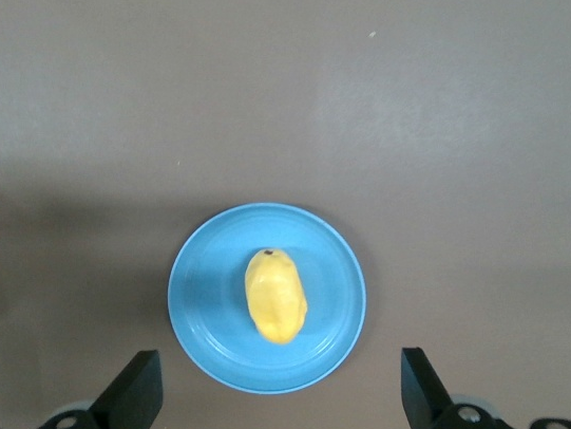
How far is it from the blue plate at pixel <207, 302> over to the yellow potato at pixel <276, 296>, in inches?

3.9 inches.

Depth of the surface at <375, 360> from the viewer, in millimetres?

433 millimetres.

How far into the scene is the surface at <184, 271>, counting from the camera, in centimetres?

41.5 centimetres.

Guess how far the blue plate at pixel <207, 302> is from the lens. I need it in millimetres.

429 millimetres.

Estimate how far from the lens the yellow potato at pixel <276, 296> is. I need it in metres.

0.365 metres.

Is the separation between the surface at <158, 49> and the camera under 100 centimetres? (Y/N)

Y.

